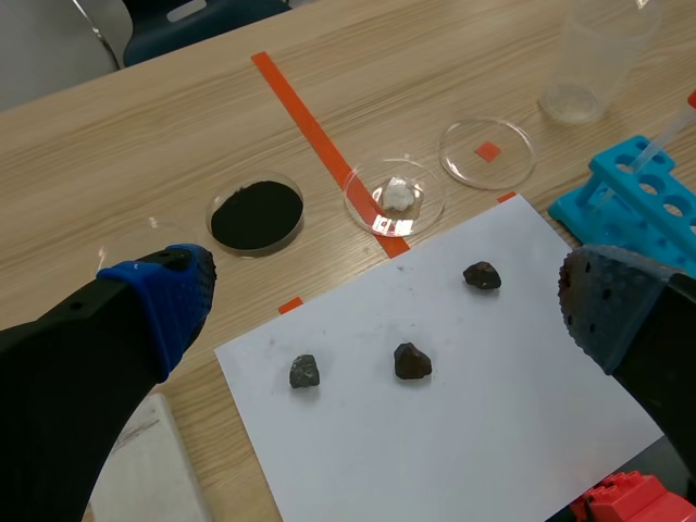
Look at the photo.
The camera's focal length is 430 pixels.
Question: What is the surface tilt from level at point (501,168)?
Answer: ~0 deg

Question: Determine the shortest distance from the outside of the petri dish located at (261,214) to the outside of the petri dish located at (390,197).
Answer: ~3.7cm

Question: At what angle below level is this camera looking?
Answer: ~59 deg

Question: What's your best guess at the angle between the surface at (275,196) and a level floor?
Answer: ~4 deg

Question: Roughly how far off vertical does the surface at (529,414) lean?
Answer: ~90 deg

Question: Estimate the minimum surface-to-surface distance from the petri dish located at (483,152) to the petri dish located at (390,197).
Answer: ~1.6cm

